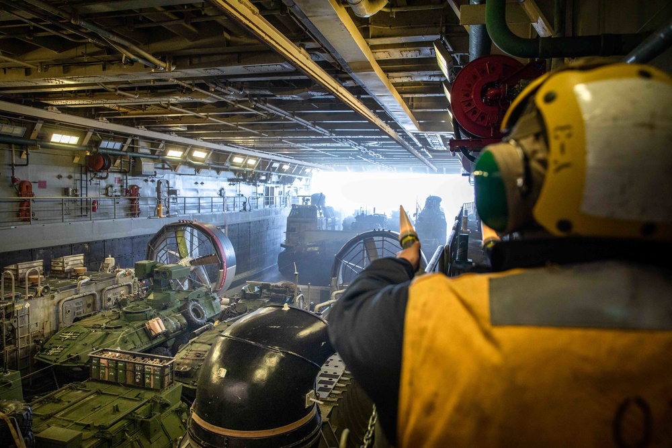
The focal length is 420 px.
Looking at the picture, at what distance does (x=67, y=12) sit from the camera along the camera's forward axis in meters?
4.90

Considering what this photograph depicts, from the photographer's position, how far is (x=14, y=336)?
8.12 meters

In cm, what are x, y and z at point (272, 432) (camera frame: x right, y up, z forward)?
(-47, -154, 309)

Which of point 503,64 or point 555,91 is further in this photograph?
point 503,64

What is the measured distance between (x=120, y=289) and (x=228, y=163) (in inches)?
464

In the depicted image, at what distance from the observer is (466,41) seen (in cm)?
562

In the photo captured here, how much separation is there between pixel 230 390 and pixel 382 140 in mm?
13526

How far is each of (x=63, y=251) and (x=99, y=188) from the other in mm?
3080

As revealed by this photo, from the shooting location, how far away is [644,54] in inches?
73.5

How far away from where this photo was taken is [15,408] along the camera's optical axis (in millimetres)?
4723

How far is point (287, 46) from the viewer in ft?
16.0

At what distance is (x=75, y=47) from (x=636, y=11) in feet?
24.1

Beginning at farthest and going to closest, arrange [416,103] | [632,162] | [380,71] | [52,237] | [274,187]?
[274,187]
[52,237]
[416,103]
[380,71]
[632,162]

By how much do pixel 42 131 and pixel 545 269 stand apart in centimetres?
1427

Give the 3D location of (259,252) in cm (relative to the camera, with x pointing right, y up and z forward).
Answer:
(-461, -169, 2502)

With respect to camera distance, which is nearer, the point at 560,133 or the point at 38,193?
the point at 560,133

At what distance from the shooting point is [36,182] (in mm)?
12102

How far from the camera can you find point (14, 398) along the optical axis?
6.16 m

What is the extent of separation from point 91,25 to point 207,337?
5.76 m

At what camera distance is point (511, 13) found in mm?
4375

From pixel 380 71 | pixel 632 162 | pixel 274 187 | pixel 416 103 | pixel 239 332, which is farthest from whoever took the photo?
pixel 274 187

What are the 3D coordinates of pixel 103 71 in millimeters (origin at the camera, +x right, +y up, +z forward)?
(-3798, 2495, 6836)
